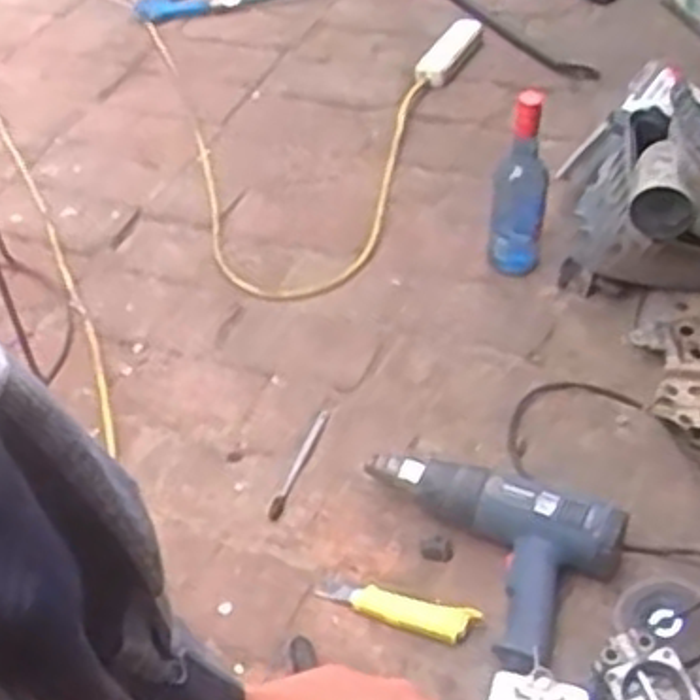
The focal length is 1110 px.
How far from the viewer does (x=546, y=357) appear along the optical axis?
1.377 metres

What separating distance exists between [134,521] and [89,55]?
1711 mm

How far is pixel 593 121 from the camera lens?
5.672 feet

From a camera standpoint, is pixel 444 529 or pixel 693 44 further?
pixel 693 44

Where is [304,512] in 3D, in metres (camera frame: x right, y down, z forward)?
(-0.049, 0.177, 1.209)

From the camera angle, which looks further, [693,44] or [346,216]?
[693,44]

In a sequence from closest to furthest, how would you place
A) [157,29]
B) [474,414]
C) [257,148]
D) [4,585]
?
1. [4,585]
2. [474,414]
3. [257,148]
4. [157,29]

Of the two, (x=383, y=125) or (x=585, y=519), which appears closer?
(x=585, y=519)

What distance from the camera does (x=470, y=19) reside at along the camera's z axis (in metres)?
1.899

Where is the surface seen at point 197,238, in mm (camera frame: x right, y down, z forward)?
(-215, -157, 1573)

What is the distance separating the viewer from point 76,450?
0.983 feet

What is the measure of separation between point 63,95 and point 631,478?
1131mm

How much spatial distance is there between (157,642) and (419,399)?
3.271ft

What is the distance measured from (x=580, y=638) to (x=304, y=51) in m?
1.200

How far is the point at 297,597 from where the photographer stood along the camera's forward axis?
114.3 cm

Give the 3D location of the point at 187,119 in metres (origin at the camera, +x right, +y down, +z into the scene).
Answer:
(-0.258, -0.367, 1.786)

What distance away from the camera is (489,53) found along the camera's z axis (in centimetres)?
187.8

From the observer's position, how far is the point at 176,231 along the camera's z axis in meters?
1.583

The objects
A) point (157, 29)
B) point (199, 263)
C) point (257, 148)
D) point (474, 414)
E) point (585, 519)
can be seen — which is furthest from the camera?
point (157, 29)

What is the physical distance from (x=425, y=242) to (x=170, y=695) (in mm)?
1259

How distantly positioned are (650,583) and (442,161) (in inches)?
30.99

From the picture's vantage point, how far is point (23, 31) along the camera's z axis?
6.592 ft

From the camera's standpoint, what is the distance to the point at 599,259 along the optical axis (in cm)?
141.9
